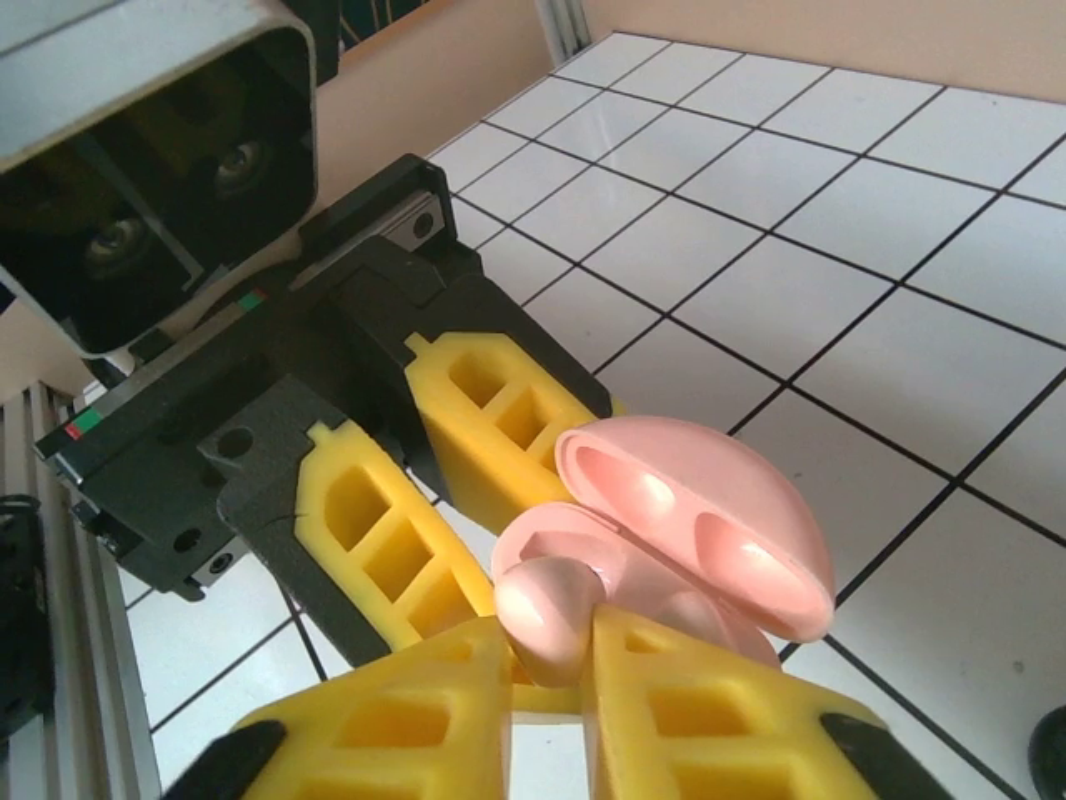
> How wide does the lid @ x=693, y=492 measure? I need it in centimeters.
I'd put it at 2.2 centimeters.
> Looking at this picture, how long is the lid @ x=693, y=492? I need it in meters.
That's around 0.041 meters.
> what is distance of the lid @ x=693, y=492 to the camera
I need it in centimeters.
Maybe 9.4 centimeters.
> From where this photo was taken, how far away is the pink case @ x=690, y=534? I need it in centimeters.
Its depth is about 9.9 centimeters.
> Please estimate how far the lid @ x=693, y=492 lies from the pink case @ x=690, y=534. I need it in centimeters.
My estimate is 0.9 centimeters.
